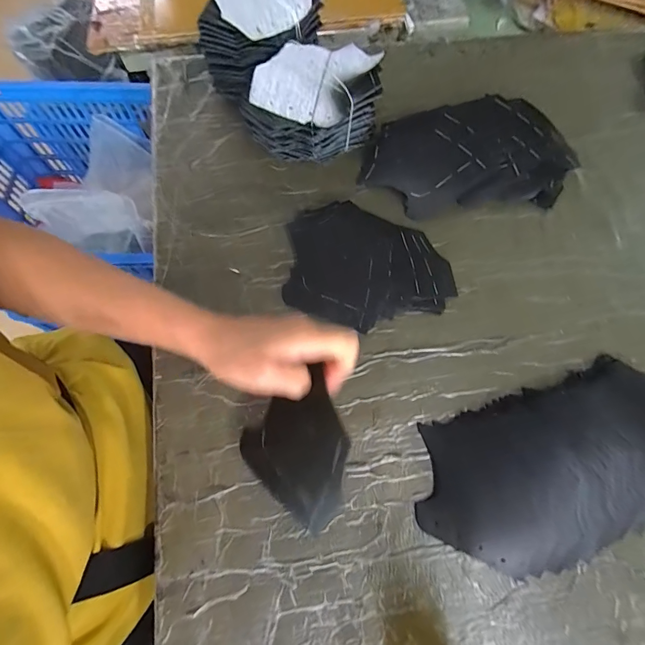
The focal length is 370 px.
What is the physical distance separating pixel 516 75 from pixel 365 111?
26.8cm

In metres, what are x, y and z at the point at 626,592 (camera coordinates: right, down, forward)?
(0.272, 0.241, 0.330)

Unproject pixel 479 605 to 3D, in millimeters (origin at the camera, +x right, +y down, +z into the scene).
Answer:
(137, 247, 322)

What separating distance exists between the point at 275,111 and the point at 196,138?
137 mm

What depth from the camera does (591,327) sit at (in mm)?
414

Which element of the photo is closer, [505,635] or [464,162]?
[505,635]

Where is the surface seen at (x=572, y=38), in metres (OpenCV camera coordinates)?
(0.371, -0.421, 0.547)

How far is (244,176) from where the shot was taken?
17.86 inches

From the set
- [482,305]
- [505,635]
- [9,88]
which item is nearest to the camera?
[505,635]

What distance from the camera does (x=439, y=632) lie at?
314 millimetres

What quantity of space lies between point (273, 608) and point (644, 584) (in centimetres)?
33.2

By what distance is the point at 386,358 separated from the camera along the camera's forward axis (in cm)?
39.2

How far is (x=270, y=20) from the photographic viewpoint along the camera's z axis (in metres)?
0.405

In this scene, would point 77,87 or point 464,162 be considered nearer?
point 464,162

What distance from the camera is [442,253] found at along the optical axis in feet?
1.425

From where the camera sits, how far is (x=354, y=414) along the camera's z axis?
371mm

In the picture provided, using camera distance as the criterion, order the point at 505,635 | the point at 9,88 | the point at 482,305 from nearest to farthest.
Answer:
the point at 505,635 < the point at 482,305 < the point at 9,88

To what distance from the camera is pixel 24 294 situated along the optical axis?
27.7cm

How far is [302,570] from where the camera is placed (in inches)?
12.76

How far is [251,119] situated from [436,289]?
28.2cm

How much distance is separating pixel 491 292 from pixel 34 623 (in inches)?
18.55

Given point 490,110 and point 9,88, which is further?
point 9,88

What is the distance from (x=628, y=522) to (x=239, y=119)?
612mm
